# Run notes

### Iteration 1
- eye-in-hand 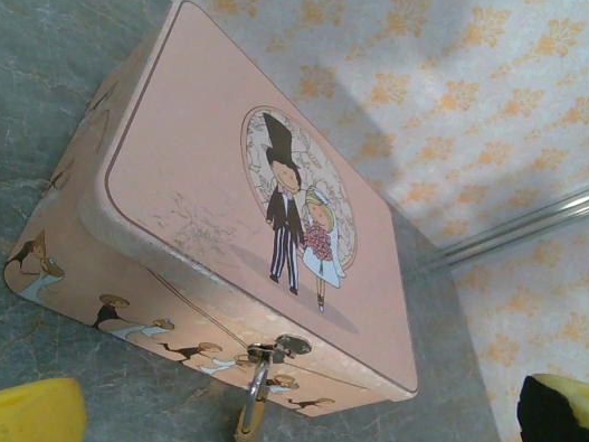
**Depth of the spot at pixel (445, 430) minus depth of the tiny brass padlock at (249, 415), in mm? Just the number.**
268

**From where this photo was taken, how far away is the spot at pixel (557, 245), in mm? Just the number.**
768

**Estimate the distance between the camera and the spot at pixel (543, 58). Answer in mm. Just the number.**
541


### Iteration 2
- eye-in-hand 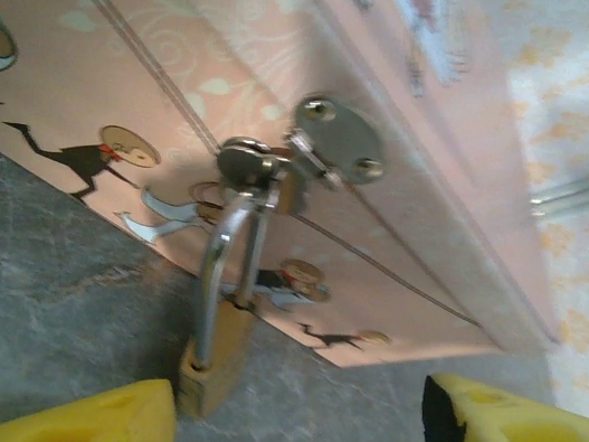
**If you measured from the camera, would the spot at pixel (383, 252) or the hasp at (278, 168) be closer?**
hasp at (278, 168)

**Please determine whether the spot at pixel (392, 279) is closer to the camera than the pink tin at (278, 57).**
No.

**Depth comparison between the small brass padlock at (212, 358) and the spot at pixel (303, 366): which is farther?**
spot at pixel (303, 366)


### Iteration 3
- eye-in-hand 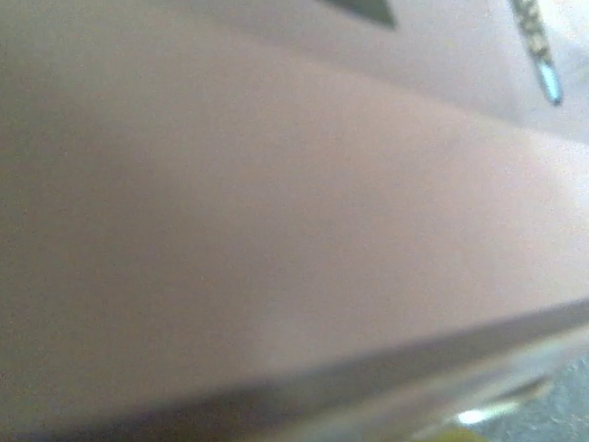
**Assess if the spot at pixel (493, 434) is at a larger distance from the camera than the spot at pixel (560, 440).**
No.

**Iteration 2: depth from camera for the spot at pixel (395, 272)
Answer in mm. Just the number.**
116

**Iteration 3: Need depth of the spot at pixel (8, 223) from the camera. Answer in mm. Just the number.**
83

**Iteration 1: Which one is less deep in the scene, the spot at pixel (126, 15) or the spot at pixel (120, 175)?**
spot at pixel (120, 175)

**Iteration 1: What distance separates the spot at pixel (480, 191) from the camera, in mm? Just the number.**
741

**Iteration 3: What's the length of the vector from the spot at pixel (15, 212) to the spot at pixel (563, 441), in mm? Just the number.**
221

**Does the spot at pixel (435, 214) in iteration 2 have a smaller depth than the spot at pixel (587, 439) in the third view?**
Yes.

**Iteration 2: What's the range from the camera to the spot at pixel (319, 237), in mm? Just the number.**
109

